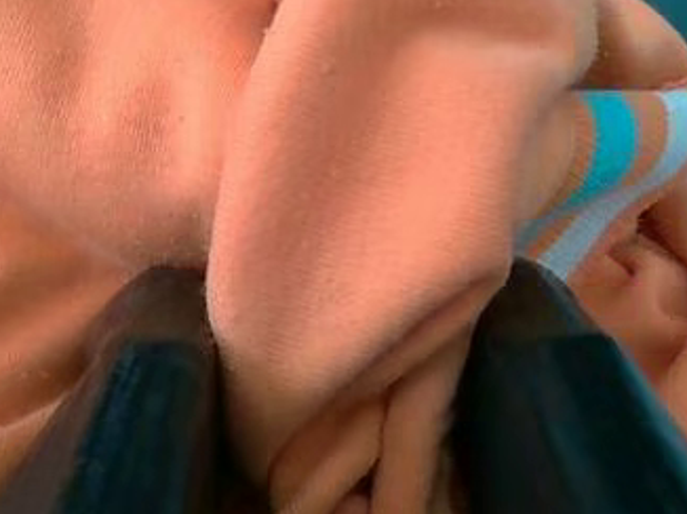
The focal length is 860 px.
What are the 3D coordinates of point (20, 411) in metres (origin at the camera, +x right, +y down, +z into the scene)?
(-0.033, 0.016, 0.086)

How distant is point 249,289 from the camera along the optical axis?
0.246 feet

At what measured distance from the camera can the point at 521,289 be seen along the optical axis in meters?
0.079

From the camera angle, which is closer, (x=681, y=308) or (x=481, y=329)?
(x=481, y=329)

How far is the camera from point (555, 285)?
0.262 ft

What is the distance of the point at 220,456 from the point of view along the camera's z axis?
3.08 inches

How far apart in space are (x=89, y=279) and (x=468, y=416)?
0.043 meters

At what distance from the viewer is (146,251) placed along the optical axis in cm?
9.0

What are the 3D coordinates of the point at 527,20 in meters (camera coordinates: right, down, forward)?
(0.018, -0.023, 0.084)

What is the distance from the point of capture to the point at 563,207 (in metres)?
0.095

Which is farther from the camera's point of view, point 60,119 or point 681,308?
point 681,308

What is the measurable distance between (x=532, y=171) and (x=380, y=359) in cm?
2.3

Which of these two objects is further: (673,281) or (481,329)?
(673,281)

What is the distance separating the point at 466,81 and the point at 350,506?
4.1 cm

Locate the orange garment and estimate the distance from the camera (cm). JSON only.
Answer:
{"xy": [15, 171], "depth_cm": 9.0}

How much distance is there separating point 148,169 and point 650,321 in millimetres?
71

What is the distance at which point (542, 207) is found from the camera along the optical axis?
90mm

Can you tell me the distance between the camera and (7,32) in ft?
0.297
